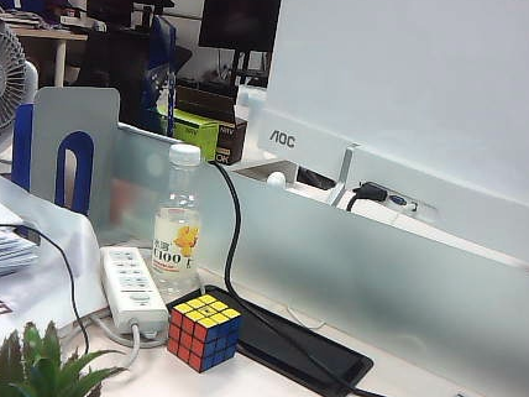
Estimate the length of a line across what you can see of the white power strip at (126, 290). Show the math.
True span: about 6.0 cm
Edge pixels: (106, 296), (152, 283)
Span in pixels = sqrt((152 - 106)^2 + (296 - 283)^2) = 48 px
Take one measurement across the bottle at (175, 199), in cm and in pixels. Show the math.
True span: about 20.5 cm
Edge pixels: (174, 296), (177, 144)
Span in pixels = sqrt((177 - 174)^2 + (296 - 144)^2) = 152 px
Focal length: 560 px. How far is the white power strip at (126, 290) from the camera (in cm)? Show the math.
Depth = focal length * true span / span in pixels = 560 * 6.0 / 48 = 70.0 cm
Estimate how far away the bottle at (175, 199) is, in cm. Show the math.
Depth = focal length * true span / span in pixels = 560 * 20.5 / 152 = 75.5 cm
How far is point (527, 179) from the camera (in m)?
0.71
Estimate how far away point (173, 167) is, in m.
0.73
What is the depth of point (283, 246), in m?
0.78
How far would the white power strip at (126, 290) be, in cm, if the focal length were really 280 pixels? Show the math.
Depth = focal length * true span / span in pixels = 280 * 6.0 / 48 = 35.0 cm
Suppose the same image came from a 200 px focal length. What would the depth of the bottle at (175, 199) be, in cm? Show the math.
Depth = focal length * true span / span in pixels = 200 * 20.5 / 152 = 27.0 cm
